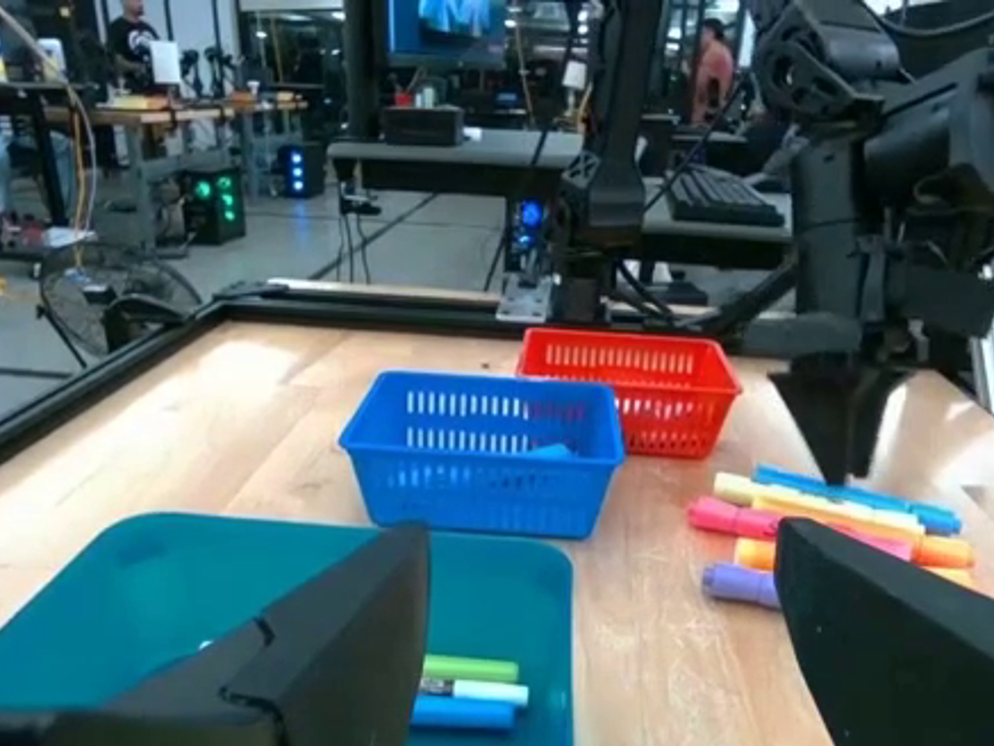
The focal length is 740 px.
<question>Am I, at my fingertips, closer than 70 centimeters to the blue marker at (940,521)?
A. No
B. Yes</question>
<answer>B</answer>
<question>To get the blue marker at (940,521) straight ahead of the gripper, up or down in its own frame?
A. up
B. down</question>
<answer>B</answer>
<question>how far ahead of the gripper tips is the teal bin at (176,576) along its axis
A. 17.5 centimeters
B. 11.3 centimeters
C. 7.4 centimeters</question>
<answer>A</answer>
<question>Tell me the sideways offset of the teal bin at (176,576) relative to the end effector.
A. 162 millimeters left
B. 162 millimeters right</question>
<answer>A</answer>
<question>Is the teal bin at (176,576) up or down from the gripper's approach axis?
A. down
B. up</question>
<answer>A</answer>
